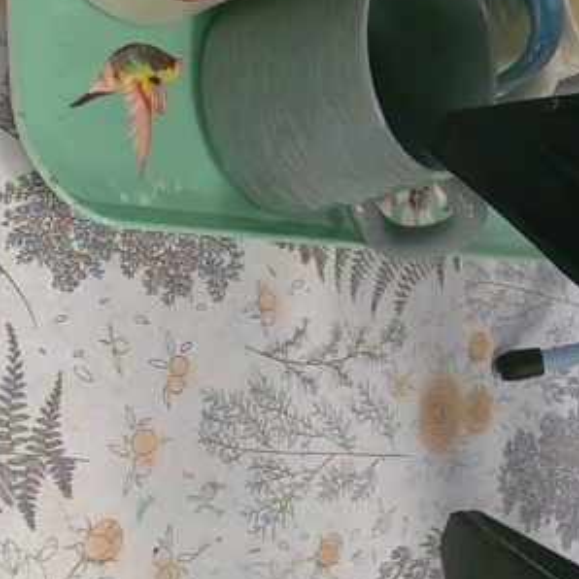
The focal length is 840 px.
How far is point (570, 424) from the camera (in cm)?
60.0
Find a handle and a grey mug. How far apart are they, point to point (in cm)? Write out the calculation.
Handle: at (434, 239), depth: about 38.1 cm
Grey mug: at (348, 53), depth: about 29.3 cm
Offset in the image plane: about 7.1 cm
Depth offset = 38.1 - 29.3 = 8.8 cm
Straight-line distance = sqrt(offset in the image plane^2 + depth offset^2) = sqrt(7.1^2 + 8.8^2) = 11.3 cm
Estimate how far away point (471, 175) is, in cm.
28.5
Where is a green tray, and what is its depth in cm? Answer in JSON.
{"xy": [67, 35], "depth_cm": 31.2}
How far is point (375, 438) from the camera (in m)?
0.453
